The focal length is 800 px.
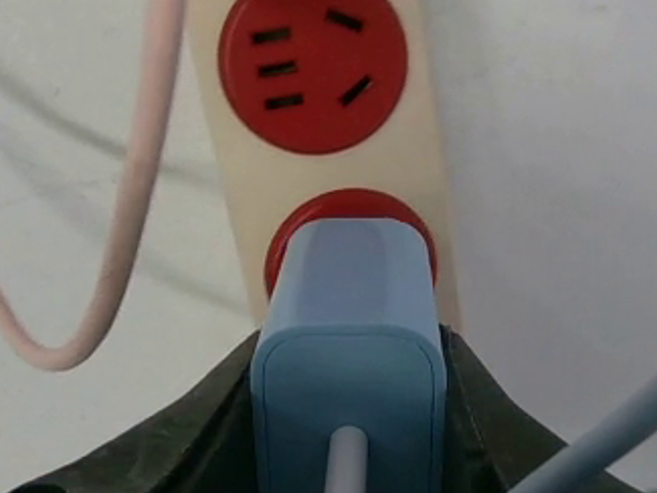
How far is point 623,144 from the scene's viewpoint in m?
0.200

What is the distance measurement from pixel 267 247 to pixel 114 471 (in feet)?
0.294

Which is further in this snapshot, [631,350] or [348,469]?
[631,350]

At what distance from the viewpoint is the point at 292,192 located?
163 millimetres

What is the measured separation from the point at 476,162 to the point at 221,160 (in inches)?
2.70

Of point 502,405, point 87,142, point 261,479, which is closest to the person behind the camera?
point 261,479

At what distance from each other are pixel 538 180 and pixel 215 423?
12.8 centimetres

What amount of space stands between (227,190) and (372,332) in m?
0.064

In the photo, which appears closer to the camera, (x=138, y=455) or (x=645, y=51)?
(x=138, y=455)

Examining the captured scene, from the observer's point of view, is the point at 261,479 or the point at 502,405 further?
the point at 502,405

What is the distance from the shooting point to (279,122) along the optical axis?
0.513 ft

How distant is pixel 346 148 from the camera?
160mm

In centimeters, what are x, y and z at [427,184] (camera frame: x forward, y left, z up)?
(16.5, -2.1, 1.3)

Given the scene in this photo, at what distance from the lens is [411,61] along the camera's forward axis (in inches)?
6.14

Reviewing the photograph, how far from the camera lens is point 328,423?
0.326 feet

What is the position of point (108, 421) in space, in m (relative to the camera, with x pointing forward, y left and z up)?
(0.207, 0.056, -0.045)

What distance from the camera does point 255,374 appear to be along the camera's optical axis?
11.0 cm

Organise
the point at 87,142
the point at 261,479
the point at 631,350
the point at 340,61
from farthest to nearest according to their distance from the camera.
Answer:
the point at 631,350 → the point at 87,142 → the point at 340,61 → the point at 261,479

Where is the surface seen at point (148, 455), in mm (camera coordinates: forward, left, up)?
(85, 19, -22)

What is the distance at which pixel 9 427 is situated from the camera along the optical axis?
204 mm

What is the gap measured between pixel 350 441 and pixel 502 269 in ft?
0.407

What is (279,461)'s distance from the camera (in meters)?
0.086

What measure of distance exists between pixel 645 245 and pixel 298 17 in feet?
0.384
